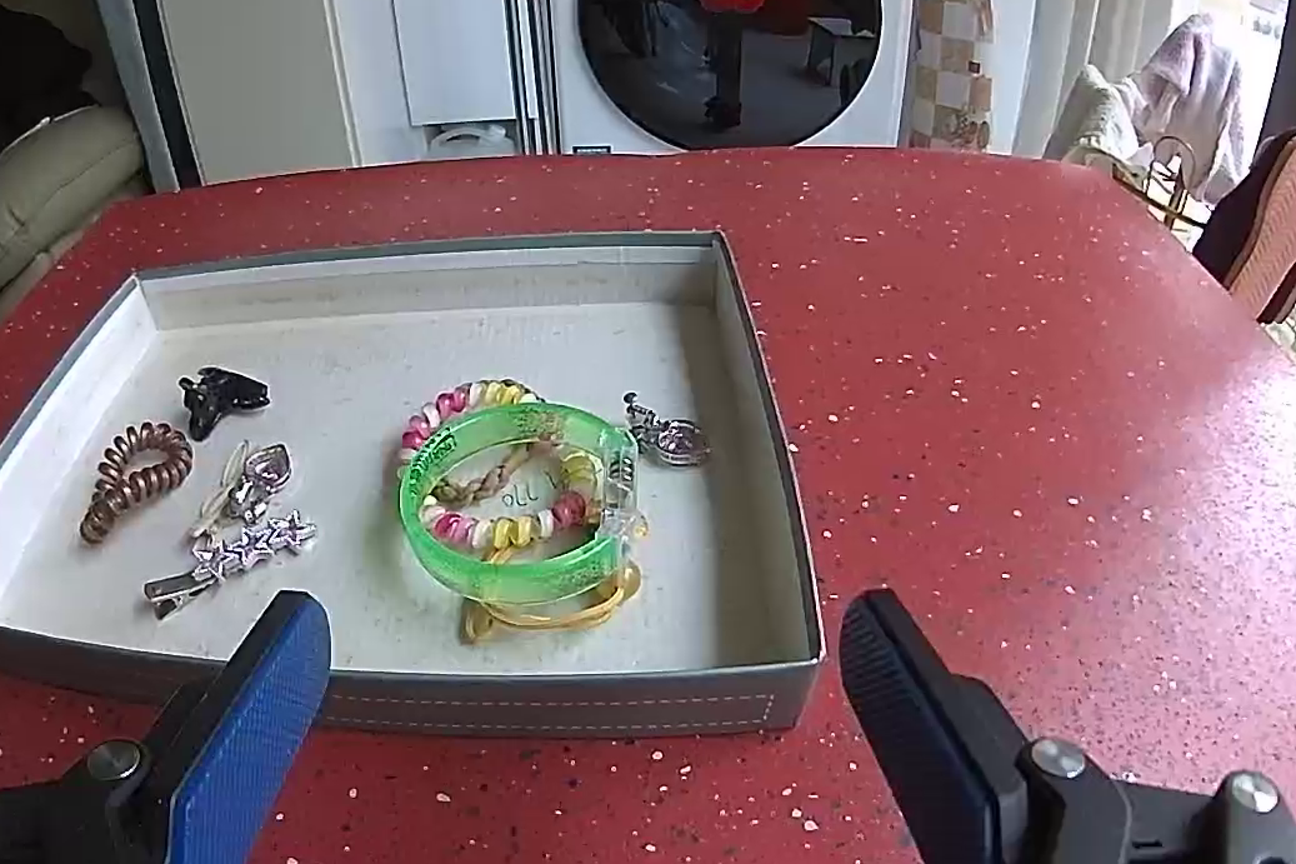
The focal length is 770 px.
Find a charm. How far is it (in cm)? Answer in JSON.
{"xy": [666, 435], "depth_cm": 26.6}
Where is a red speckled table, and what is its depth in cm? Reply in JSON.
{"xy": [1041, 423], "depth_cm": 27.4}
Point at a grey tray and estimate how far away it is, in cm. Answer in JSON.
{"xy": [579, 704], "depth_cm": 17.6}
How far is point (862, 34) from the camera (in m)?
1.103
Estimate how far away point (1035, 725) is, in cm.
17.9
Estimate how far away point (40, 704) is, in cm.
19.6
